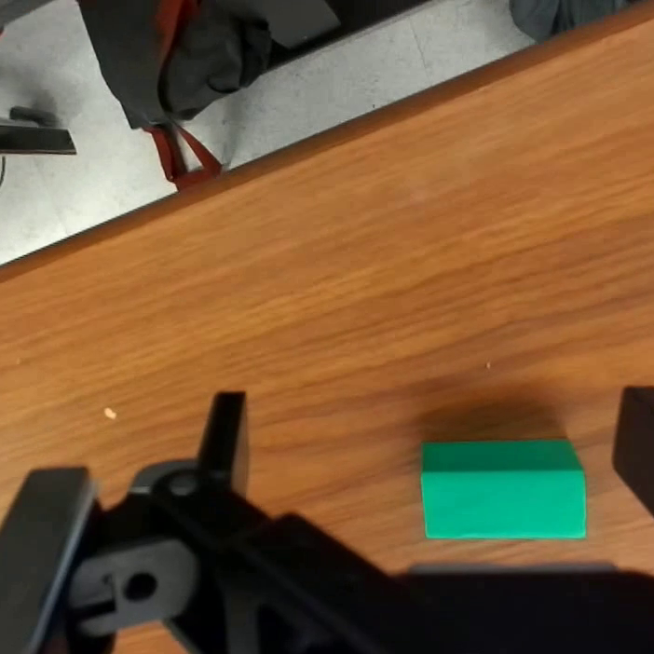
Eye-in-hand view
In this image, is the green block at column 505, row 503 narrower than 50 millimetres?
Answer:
Yes.
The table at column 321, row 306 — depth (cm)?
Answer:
28 centimetres.
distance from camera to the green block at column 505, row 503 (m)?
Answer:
0.26 metres.
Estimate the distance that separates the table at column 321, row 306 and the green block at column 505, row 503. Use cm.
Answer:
11 centimetres.
